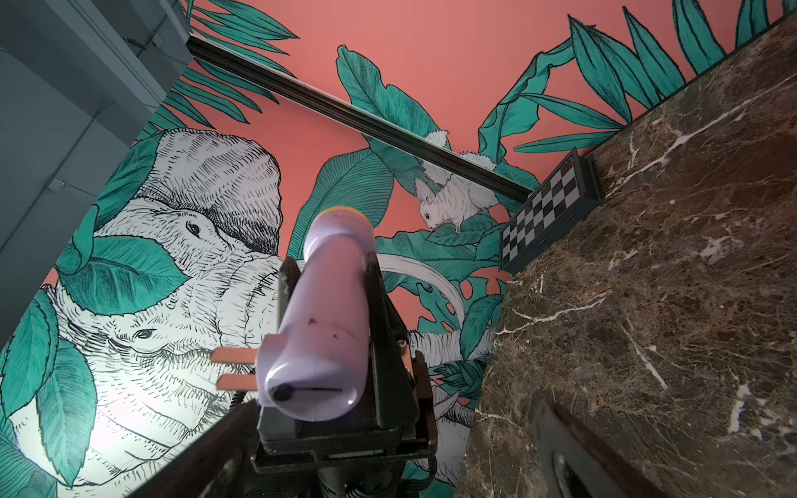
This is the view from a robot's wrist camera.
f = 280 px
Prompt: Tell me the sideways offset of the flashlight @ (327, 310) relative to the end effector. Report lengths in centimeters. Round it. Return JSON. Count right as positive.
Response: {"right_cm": -3}

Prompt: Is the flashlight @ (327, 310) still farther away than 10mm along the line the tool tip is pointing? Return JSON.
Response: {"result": true}

